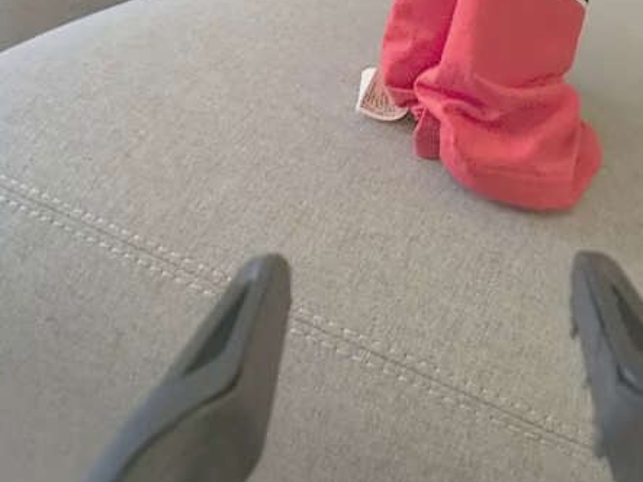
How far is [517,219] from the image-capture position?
31.6cm

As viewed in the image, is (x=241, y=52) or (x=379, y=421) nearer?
(x=379, y=421)

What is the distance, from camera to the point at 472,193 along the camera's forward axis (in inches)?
12.90

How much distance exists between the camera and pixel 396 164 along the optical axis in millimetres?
340

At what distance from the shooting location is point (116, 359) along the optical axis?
12.83 inches

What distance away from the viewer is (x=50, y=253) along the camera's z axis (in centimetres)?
33.6

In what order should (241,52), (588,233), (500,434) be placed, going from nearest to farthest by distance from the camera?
(500,434), (588,233), (241,52)

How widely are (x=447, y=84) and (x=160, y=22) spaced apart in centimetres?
20.7

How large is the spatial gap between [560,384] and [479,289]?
0.164 ft

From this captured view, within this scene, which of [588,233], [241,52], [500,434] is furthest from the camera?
[241,52]

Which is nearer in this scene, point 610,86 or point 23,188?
point 23,188

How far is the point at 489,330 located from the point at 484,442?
0.141 ft

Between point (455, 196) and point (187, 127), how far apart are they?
0.134 m

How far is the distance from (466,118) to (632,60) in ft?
0.744

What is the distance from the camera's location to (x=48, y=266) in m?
0.336

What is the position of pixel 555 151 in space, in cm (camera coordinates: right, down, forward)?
(10.6, -4.0, 31.2)

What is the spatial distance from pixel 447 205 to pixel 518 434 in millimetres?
107

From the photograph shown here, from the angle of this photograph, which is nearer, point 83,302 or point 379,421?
point 379,421

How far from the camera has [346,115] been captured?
367mm

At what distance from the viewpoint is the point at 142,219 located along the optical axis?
0.328 m

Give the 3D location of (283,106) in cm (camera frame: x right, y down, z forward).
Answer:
(-1.9, -6.9, 36.9)

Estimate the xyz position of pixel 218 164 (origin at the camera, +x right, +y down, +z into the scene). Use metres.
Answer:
(-0.047, -0.035, 0.341)

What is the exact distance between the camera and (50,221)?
0.339 metres
